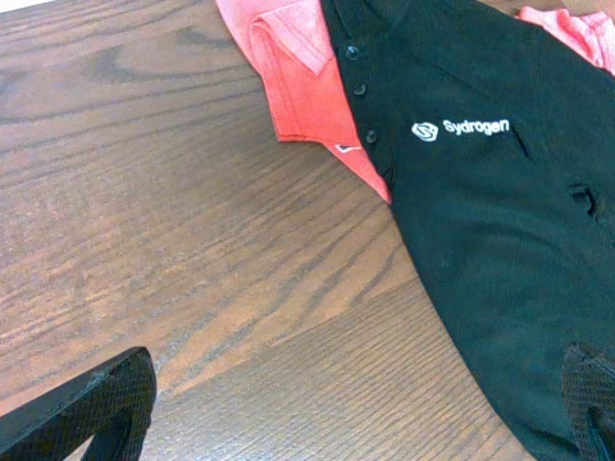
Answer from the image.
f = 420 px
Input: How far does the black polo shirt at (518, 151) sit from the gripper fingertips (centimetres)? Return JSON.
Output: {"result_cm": 31.3}
